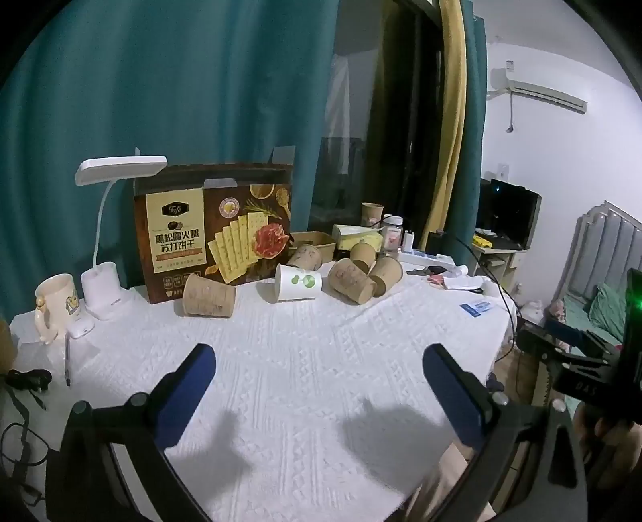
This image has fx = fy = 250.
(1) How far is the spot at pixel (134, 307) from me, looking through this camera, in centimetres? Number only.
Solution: 38.7
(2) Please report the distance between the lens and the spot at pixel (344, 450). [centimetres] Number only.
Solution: 21.8
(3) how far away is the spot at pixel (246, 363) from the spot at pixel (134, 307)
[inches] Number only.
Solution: 10.9
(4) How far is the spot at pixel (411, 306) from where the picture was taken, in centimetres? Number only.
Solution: 50.5
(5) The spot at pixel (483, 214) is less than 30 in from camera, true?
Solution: no
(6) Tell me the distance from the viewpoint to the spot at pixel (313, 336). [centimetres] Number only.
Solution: 39.7
